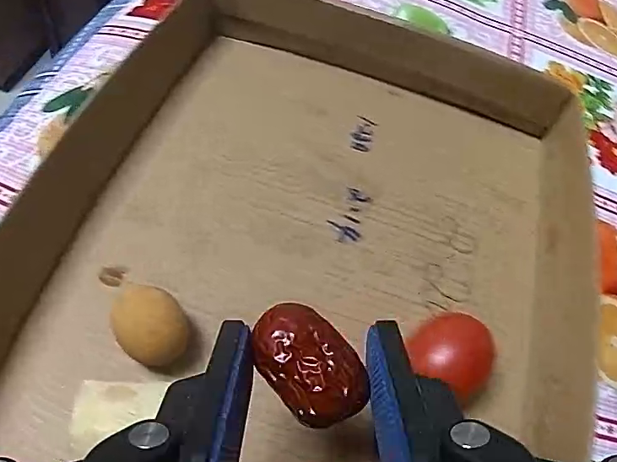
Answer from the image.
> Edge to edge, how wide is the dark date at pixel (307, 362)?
0.020 meters
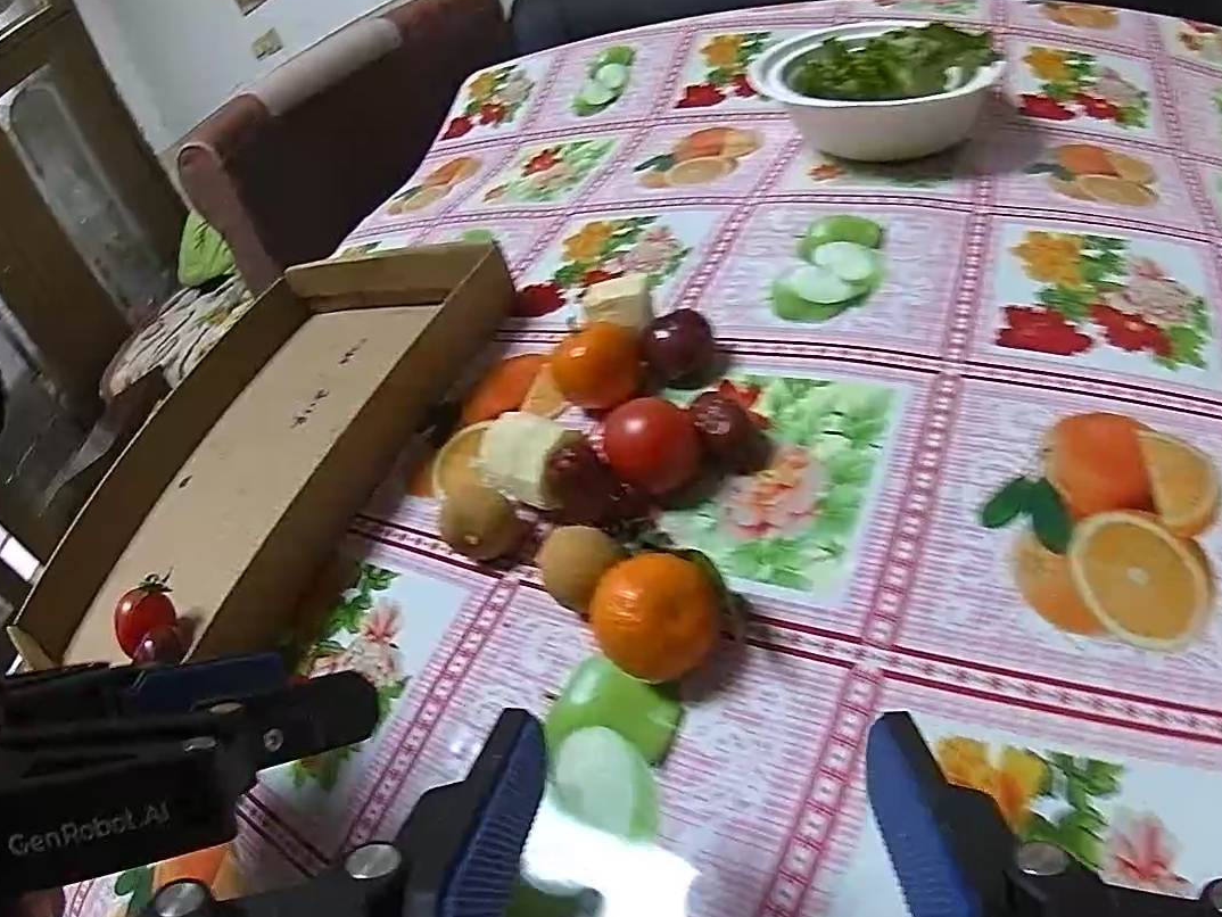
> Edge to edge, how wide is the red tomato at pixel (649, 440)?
0.030 meters
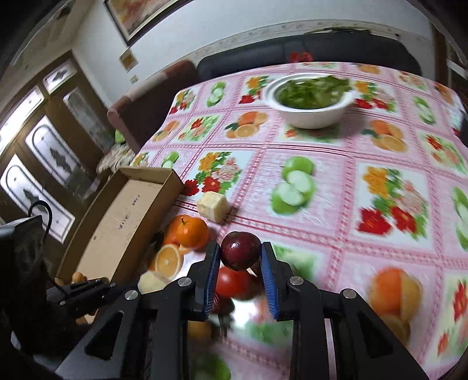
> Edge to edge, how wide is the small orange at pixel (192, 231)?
0.035 meters
